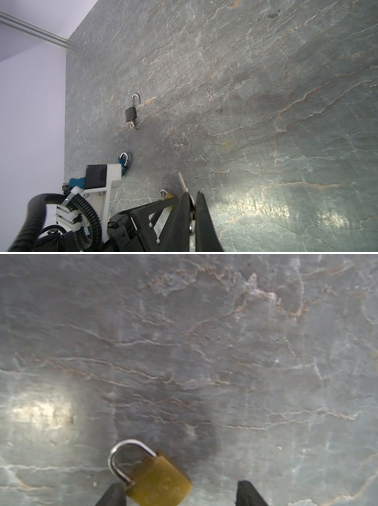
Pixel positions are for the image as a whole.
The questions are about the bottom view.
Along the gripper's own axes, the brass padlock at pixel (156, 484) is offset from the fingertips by 0.009 m left, 0.002 m up and 0.005 m forward.
